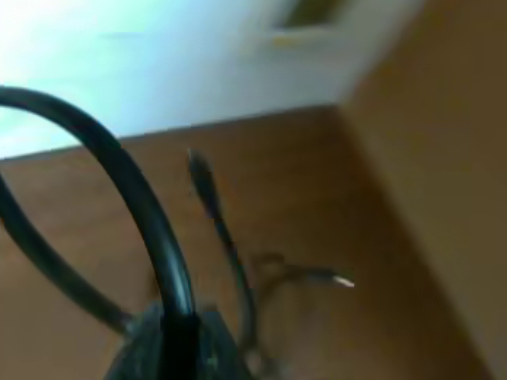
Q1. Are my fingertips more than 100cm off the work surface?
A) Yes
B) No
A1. B

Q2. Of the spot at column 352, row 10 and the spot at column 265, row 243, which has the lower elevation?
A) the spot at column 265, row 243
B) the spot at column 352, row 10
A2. A

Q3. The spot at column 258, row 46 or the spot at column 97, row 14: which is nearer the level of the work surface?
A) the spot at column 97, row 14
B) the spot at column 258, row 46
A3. B

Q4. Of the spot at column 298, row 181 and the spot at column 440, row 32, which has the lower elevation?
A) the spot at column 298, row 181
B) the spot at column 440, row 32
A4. A

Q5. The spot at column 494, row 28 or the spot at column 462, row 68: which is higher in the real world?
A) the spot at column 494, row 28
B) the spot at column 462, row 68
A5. A

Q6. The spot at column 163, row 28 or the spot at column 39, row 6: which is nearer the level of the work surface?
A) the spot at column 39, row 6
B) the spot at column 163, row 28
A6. B

